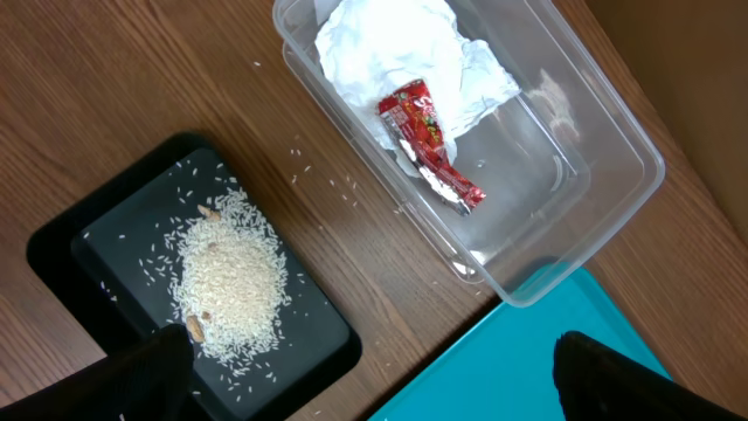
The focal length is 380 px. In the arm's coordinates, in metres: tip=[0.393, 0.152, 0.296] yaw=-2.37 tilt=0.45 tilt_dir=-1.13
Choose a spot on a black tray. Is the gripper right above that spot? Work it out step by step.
Black tray: pixel (82, 257)
Where the gripper would land: (329, 236)
Offset right in the image ≈ -0.237 m
Offset up in the image ≈ -0.020 m
Image right, in the arm's axes = (cos(yaw), sin(yaw)) = (cos(-2.37), sin(-2.37)) = (-0.717, -0.697)
Image up, in the arm's axes = (-sin(yaw), cos(yaw)) = (0.697, -0.717)
Move = offset right × image right + offset up × image up = -0.237 × (-0.717, -0.697) + (-0.020) × (0.697, -0.717) = (0.156, 0.180) m
New position = tip + move = (0.393, 0.152) + (0.156, 0.180) = (0.549, 0.332) m
Distance to move = √(0.156² + 0.180²) = 0.238 m
Lined up (within 0.02 m)? 0.238 ≥ 0.02, so no
